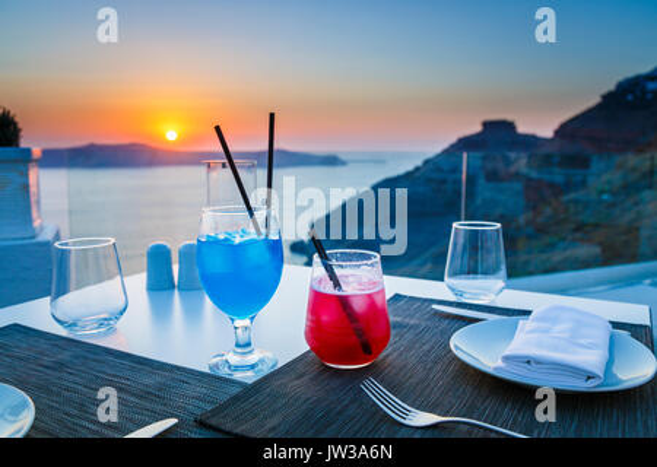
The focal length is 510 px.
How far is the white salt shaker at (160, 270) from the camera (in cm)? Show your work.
Edge pixels: (159, 242), (160, 291)
True size parallel to the image plane: about 10.1 cm
Apparent size = sqrt((160 - 159)^2 + (291 - 242)^2) = 49 px
Depth = focal length * true size / apparent size = 510 * 10.1 / 49 = 105.1 cm
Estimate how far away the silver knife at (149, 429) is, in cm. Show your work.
Edge pixels: (127, 438), (176, 418)
True size parallel to the image plane: about 5.0 cm
Apparent size = sqrt((176 - 127)^2 + (438 - 418)^2) = 53 px
Depth = focal length * true size / apparent size = 510 * 5.0 / 53 = 48.1 cm
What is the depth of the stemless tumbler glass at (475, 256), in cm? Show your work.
Edge pixels: (475, 220), (475, 301)
True size parallel to the image plane: about 14.1 cm
Apparent size = 301 - 220 = 81 px
Depth = focal length * true size / apparent size = 510 * 14.1 / 81 = 88.8 cm
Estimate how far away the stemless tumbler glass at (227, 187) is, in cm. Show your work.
Edge pixels: (205, 183), (256, 183)
True size parallel to the image plane: about 9.4 cm
Apparent size = 256 - 205 = 51 px
Depth = focal length * true size / apparent size = 510 * 9.4 / 51 = 94.0 cm
